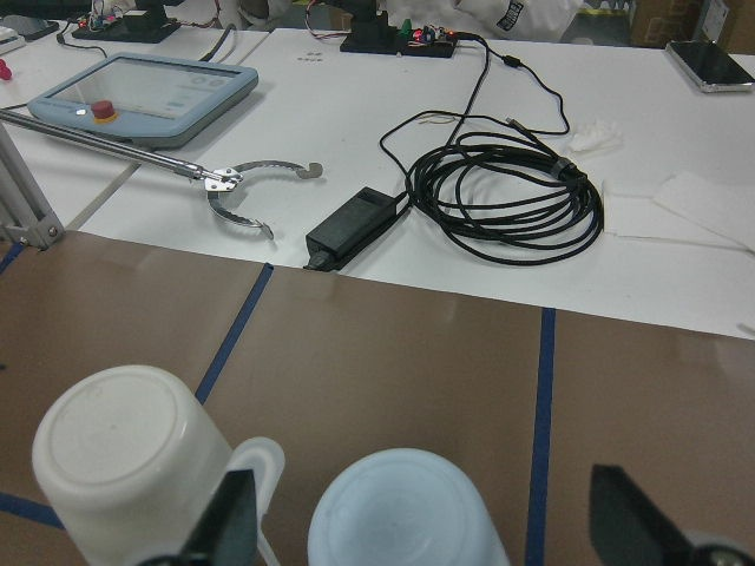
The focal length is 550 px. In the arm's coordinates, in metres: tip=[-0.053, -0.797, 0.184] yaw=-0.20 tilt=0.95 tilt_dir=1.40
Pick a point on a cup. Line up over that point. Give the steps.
Cup: pixel (402, 507)
Where the gripper would land: (420, 517)
Error right in the image ≈ -0.006 m
Error up in the image ≈ 0.004 m
Image right, in the arm's axes = (cos(yaw), sin(yaw)) = (cos(-0.20), sin(-0.20)) = (0.980, -0.199)
Image up, in the arm's axes = (-sin(yaw), cos(yaw)) = (0.199, 0.980)
Move = error right · image right + error up · image up = -0.006 · (0.980, -0.199) + 0.004 · (0.199, 0.980) = (-0.005, 0.005) m
Goal = tip + move = (-0.053, -0.797) + (-0.005, 0.005) = (-0.058, -0.792) m
Distance to move = √((-0.005)² + 0.005²) = 0.007 m
Lined up already (within 0.02 m)? 0.007 < 0.02, so yes
